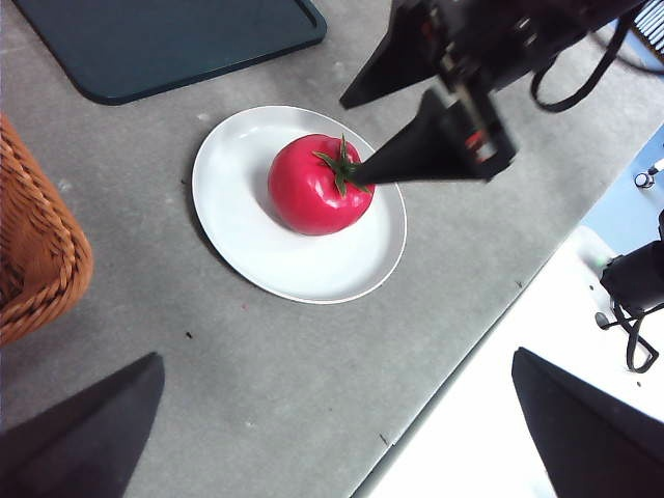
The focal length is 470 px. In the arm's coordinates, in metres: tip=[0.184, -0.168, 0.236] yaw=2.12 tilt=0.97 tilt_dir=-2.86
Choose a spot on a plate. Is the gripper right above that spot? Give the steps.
Plate: pixel (250, 250)
Where the gripper would land: (220, 471)
Gap right in the picture ≈ 0.002 m
Gap up in the picture ≈ 0.155 m
Picture right, in the arm's axes = (cos(yaw), sin(yaw)) = (cos(2.12), sin(2.12)) = (-0.522, 0.853)
Picture up, in the arm's axes = (-sin(yaw), cos(yaw)) = (-0.853, -0.522)
Move = gap right × picture right + gap up × picture up = 0.002 × (-0.522, 0.853) + 0.155 × (-0.853, -0.522) = (-0.133, -0.079) m
Target = tip + move = (0.184, -0.168) + (-0.133, -0.079) = (0.051, -0.247) m
Length of the move = √((-0.133)² + (-0.079)²) = 0.155 m
Lined up (within 0.02 m)? 0.155 ≥ 0.02, so no
